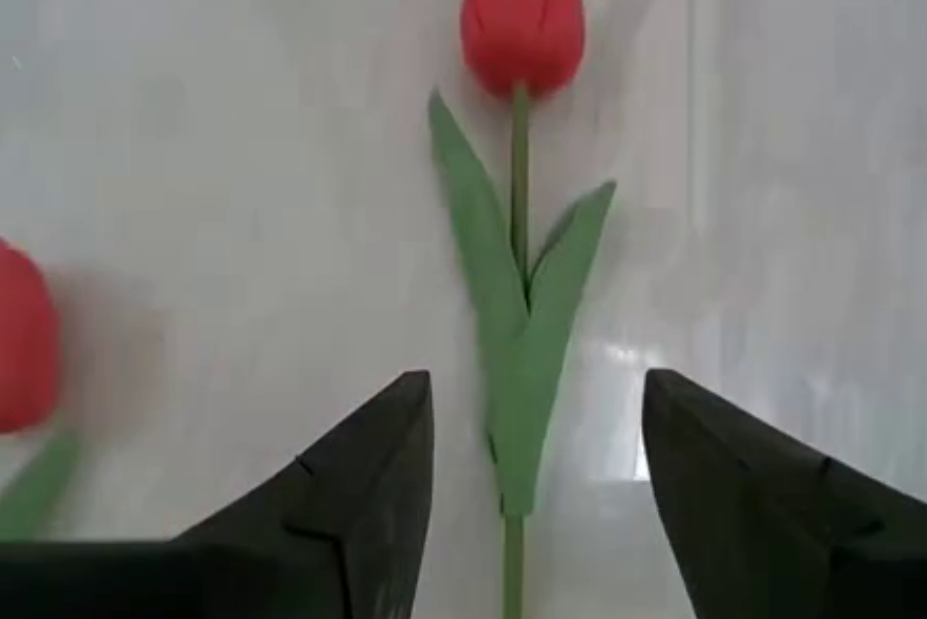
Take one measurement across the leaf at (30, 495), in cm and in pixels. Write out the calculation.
True span ≈ 1.2 cm
Edges: (12, 481), (53, 514)
Span in the image = √((53 - 12)² + (514 - 481)²) = 53 px
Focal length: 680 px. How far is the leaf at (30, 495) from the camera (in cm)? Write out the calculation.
Distance = focal length × true span / span in the image = 680 × 1.2 / 53 = 15.4 cm
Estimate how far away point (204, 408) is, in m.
0.18
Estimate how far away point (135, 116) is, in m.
0.20
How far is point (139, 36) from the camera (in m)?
0.20
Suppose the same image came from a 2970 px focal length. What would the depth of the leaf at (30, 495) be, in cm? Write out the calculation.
Distance = focal length × true span / span in the image = 2970 × 1.2 / 53 = 67.2 cm
